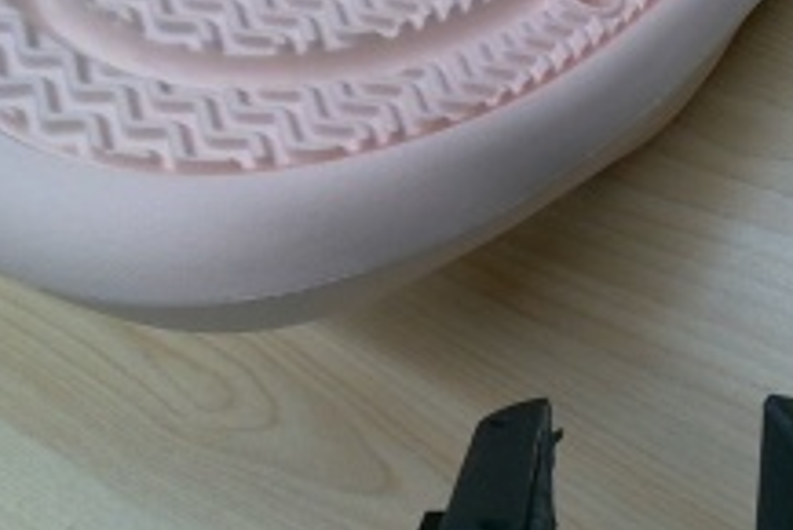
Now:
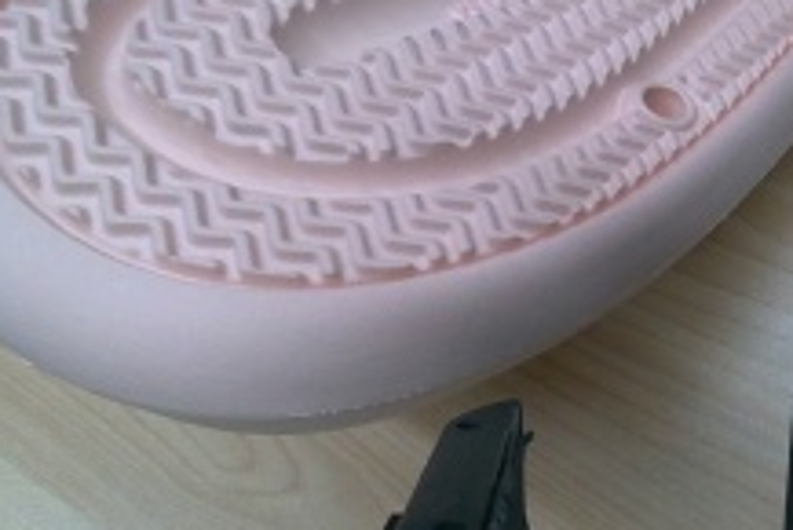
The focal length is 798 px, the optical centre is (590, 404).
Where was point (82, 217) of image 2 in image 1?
[18, 117]
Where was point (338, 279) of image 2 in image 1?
[270, 163]
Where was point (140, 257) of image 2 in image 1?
[77, 153]
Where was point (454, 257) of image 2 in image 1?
[384, 138]
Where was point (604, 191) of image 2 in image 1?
[531, 74]
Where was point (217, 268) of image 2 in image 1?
[152, 158]
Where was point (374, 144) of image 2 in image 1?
[300, 36]
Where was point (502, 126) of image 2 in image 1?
[427, 16]
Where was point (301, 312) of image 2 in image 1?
[236, 195]
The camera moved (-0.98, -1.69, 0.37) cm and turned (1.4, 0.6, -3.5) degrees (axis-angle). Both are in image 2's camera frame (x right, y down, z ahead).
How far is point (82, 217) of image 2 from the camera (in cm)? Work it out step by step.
In image 1: (18, 117)
Lens distortion: small
Corrected for the turn = (18, 117) rotated by (-1.4, -0.6, 3.5) degrees = (29, 102)
Parallax in y = 102 − 217 = -115 px
Pixels from centre = 102 − 404 = -302 px
Depth = (focal length × move down − pixels from centre × move ahead) ÷ parallax = (798 × (-1.69) − (-302) × 0.37) ÷ (-115) = (-1348.62 − (-111.74)) ÷ (-115) = -1236.88 ÷ (-115) = 10.8 cm
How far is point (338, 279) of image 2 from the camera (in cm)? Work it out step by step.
In image 1: (270, 163)
Lens distortion: small
Corrected for the turn = (270, 163) rotated by (-1.4, -0.6, 3.5) degrees = (277, 164)
Parallax in y = 164 − 279 = -115 px
Pixels from centre = 164 − 404 = -240 px
Depth = (focal length × move down − pixels from centre × move ahead) ÷ parallax = (798 × (-1.69) − (-240) × 0.37) ÷ (-115) = (-1348.62 − (-88.8)) ÷ (-115) = -1259.82 ÷ (-115) = 11.0 cm
